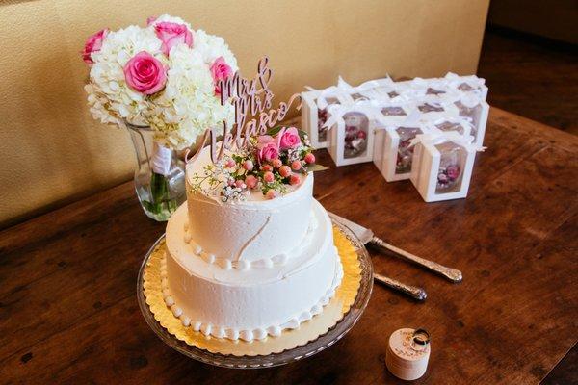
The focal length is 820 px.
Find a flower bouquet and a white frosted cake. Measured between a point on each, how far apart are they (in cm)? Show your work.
Flower bouquet: pixel (159, 97), depth: about 104.0 cm
White frosted cake: pixel (249, 259), depth: about 100.3 cm
Gap in the image plane: about 23.5 cm
Depth gap = 104.0 - 100.3 = 3.7 cm
Total distance = sqrt(gap in the image plane^2 + depth gap^2) = sqrt(23.5^2 + 3.7^2) = 23.8 cm
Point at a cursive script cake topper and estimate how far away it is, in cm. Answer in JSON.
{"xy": [246, 107], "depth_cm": 100.0}
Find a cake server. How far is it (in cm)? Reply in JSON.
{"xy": [404, 254], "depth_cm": 118.1}
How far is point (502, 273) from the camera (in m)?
1.156
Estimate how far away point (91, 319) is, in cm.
109.0
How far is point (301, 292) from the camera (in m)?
1.018
